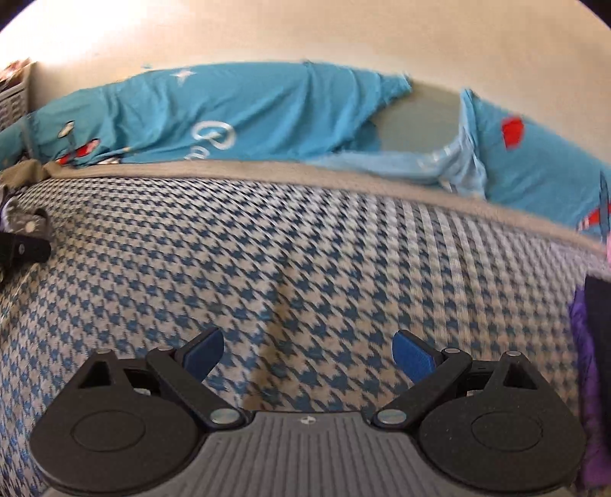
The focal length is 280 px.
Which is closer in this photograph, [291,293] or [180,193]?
[291,293]

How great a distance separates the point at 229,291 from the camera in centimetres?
25.5

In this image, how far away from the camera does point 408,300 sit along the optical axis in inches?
9.82

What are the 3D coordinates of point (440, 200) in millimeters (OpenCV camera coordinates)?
(189, -90, 365)

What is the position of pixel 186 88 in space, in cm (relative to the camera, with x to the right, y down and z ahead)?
(-19.6, -28.7, 36.7)

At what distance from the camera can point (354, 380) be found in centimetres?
20.1

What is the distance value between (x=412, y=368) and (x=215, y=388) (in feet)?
0.492

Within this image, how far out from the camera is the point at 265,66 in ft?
1.155

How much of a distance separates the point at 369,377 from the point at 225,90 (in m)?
0.428

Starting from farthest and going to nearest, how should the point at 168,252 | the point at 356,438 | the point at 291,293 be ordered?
the point at 168,252 → the point at 291,293 → the point at 356,438

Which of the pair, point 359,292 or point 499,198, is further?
point 499,198

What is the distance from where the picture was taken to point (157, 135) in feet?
1.299

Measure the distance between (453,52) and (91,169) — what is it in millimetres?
700

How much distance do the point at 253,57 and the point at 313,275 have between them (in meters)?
0.407

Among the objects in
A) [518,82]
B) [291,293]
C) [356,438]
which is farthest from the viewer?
[518,82]

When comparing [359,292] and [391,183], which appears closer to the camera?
[359,292]

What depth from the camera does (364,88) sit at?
341 millimetres

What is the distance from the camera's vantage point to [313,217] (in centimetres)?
32.8

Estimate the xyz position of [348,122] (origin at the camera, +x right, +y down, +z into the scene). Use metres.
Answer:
(0.058, -0.199, 0.360)

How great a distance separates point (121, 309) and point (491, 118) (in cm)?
54.2

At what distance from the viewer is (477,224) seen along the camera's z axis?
0.338 m

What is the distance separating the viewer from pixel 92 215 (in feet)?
1.090

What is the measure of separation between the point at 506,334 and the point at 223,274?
0.284 meters
